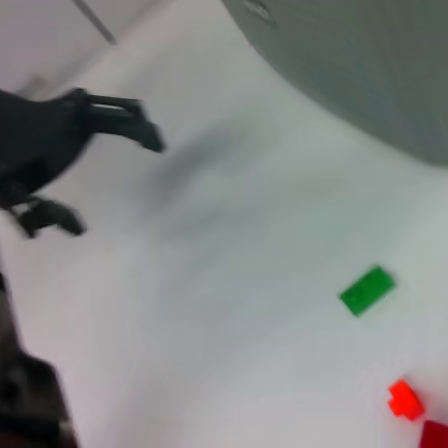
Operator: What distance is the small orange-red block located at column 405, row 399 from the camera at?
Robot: Somewhere near 11.9 inches.
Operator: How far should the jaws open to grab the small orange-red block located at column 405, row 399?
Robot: Just about 0.7 inches.
